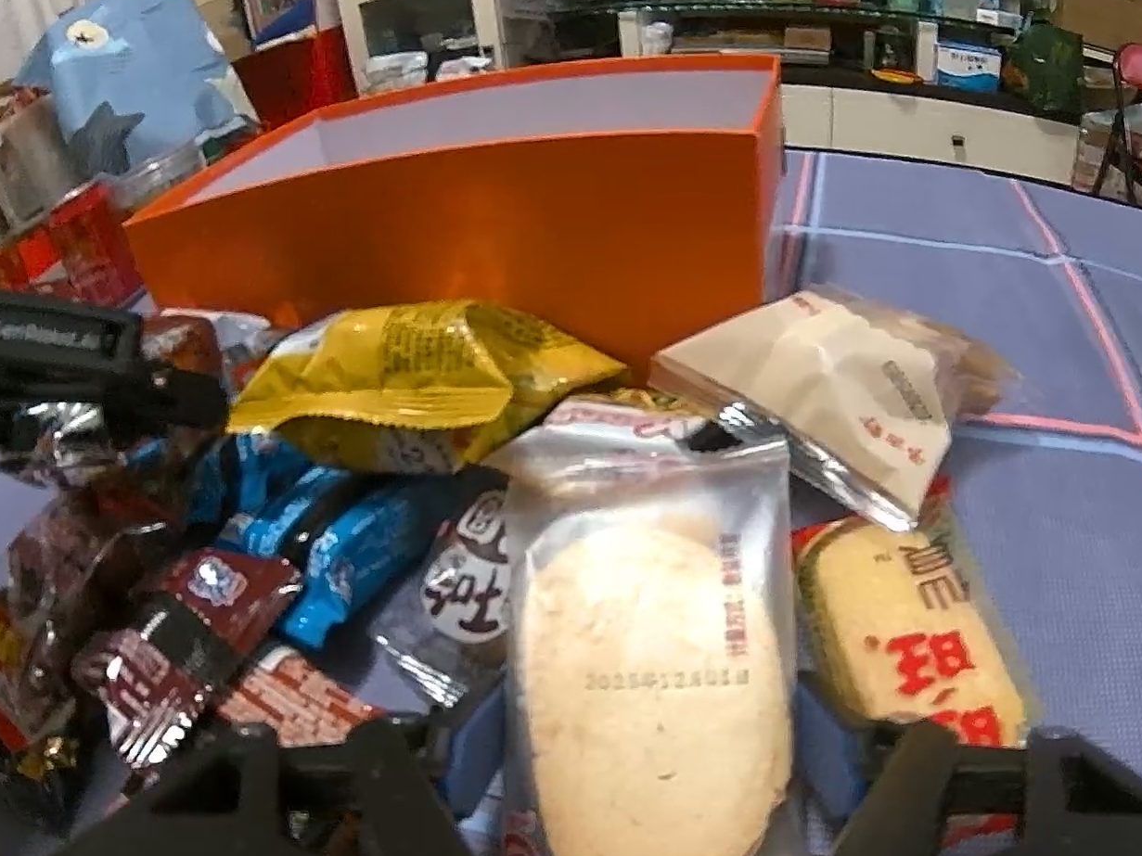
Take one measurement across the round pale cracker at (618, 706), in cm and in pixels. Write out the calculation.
True size ≈ 4.7 cm
Endpoints: (527, 719), (783, 683)
Size in pixels = √((783 − 527)² + (719 − 683)²) = 259 px
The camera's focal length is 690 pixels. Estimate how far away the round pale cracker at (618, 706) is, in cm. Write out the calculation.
Distance from the camera = focal length × true size / size in pixels = 690 × 4.7 / 259 = 12.5 cm
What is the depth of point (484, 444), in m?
0.165
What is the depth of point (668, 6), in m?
1.253
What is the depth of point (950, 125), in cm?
120.8
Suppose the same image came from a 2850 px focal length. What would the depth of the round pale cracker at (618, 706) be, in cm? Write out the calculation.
Distance from the camera = focal length × true size / size in pixels = 2850 × 4.7 / 259 = 51.7 cm
